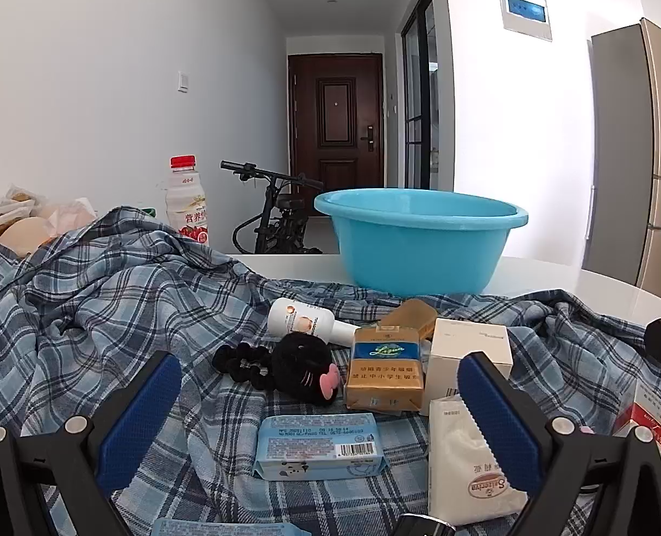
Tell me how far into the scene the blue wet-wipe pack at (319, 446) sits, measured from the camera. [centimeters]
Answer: 18.1
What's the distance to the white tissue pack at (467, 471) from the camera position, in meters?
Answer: 0.142
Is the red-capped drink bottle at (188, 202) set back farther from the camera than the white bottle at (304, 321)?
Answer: yep
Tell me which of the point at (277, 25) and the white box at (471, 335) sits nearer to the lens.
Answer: white box at (471, 335)
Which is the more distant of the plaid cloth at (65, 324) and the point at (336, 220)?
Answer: point at (336, 220)
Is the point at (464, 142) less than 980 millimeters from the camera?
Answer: nope
